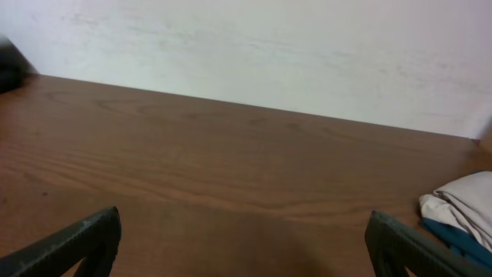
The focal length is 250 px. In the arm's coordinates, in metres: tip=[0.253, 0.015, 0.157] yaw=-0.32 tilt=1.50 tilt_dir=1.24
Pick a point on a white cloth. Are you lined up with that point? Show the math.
White cloth: at (458, 205)
Where the gripper would land if lowered straight down: below the picture
Offset right in the picture ≈ 0.286 m
Offset up in the picture ≈ 0.172 m
Picture right, in the arm's axes = (cos(yaw), sin(yaw)) = (cos(-0.32), sin(-0.32)) = (0.949, -0.315)
Picture up, in the arm's axes = (-sin(yaw), cos(yaw)) = (0.315, 0.949)
Move = offset right * picture right + offset up * picture up = 0.286 * (0.949, -0.315) + 0.172 * (0.315, 0.949) = (0.326, 0.073) m
Target = tip + move = (0.253, 0.015) + (0.326, 0.073) = (0.579, 0.088) m
Length of the move = sqrt(0.326^2 + 0.073^2) = 0.334 m
Lined up (within 0.02 m)? 0.334 >= 0.02, so no
